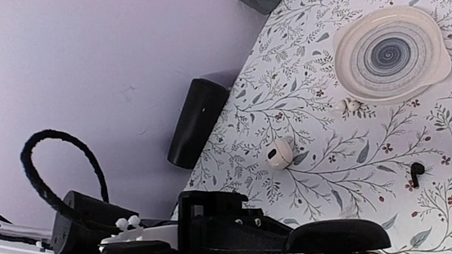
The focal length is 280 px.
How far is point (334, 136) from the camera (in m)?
0.408
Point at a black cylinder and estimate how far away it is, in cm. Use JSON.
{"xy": [206, 98], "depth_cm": 62.8}
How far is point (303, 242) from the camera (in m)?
0.126
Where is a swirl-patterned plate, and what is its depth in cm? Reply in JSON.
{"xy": [392, 55], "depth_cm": 36.0}
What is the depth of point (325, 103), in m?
0.441
